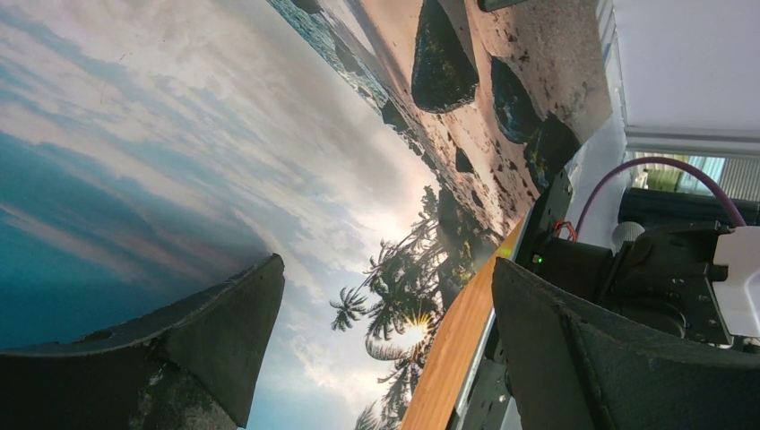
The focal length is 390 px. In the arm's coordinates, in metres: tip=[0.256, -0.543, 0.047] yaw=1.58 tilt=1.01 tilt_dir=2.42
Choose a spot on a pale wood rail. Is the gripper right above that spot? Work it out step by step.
Pale wood rail: at (462, 324)
Where the gripper would land: (332, 247)
Error right in the picture ≈ 0.136 m
Error up in the picture ≈ -0.091 m
Picture right, in the arm's axes = (cos(yaw), sin(yaw)) = (cos(1.58), sin(1.58)) = (-0.009, 1.000)
Picture up, in the arm's axes = (-sin(yaw), cos(yaw)) = (-1.000, -0.009)
Move = error right · picture right + error up · picture up = 0.136 · (-0.009, 1.000) + (-0.091) · (-1.000, -0.009) = (0.090, 0.137) m
Target = tip + move = (0.256, -0.543) + (0.090, 0.137) = (0.346, -0.406) m
Length of the move = √(0.090² + 0.137²) = 0.164 m
Lined up (within 0.02 m)? 0.164 ≥ 0.02, so no
